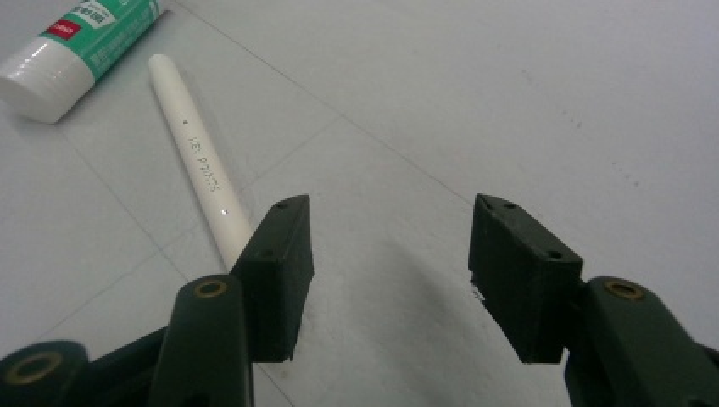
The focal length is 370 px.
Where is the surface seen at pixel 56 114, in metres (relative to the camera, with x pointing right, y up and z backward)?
(-0.127, 0.037, -0.154)

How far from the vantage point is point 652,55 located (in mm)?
198

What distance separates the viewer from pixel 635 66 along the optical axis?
0.193 metres

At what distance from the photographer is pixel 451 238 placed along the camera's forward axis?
136 mm

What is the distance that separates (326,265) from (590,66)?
0.174 m

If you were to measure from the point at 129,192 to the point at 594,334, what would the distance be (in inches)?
6.08

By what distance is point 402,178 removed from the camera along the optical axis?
0.149m

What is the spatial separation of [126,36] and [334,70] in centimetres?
10.2

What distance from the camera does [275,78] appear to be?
180 millimetres

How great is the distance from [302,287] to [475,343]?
63 mm

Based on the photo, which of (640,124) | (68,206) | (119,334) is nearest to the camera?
(119,334)

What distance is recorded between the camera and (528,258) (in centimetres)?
7.0

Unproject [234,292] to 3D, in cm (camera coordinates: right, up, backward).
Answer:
(-2.2, -1.6, -6.5)

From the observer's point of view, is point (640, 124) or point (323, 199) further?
point (640, 124)

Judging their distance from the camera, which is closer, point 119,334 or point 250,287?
point 250,287

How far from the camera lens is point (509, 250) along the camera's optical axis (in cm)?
7.6

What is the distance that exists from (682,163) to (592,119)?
0.040m

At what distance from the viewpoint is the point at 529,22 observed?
212 millimetres

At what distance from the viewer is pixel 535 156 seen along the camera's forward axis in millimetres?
158

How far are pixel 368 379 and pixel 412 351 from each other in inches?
0.63

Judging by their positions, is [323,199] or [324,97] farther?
[324,97]

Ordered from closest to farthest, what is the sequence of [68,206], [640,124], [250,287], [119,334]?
1. [250,287]
2. [119,334]
3. [68,206]
4. [640,124]

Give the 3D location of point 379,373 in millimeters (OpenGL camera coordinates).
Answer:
(6, -52, -111)
